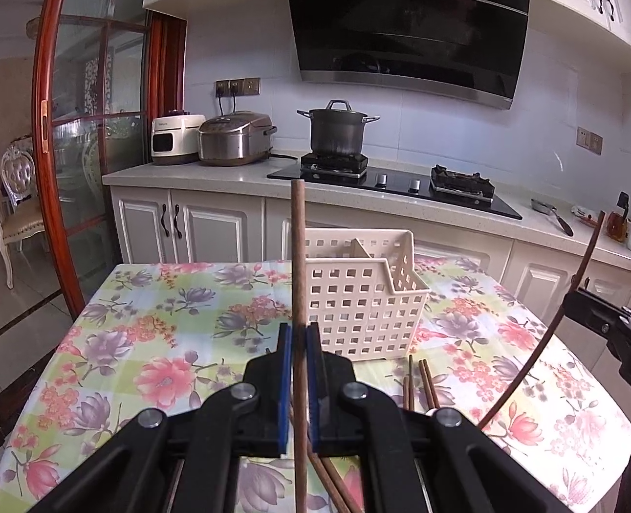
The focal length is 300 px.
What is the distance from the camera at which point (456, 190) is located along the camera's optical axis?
0.919 metres

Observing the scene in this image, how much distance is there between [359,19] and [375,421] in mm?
1241

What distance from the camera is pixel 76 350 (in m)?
0.309

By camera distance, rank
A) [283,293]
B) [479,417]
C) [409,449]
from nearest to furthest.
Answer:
1. [409,449]
2. [479,417]
3. [283,293]

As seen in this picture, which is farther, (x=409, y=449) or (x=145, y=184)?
(x=145, y=184)

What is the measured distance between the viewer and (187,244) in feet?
3.477

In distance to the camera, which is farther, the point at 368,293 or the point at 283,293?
the point at 283,293

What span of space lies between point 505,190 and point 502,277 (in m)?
0.600

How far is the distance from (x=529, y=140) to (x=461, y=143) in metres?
0.352

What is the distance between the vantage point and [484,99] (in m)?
0.972

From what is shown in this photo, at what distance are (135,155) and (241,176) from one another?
92.0 cm

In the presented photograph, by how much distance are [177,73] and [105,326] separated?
5.073 ft

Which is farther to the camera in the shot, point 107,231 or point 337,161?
point 107,231

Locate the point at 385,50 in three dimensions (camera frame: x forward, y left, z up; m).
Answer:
(0.954, -0.285, 0.798)

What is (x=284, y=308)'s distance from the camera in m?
0.465

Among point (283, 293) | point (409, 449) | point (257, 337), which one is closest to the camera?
point (409, 449)

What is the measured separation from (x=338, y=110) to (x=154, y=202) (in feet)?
2.474

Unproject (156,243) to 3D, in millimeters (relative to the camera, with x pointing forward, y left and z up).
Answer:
(1107, 644, 55)

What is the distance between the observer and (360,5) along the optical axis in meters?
0.819

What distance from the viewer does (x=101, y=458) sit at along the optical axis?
0.043 m

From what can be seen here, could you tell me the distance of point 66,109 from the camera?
85.9 cm

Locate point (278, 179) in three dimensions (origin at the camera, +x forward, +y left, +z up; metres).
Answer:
(0.911, 0.114, 0.240)

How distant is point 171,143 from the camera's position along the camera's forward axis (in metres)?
1.135
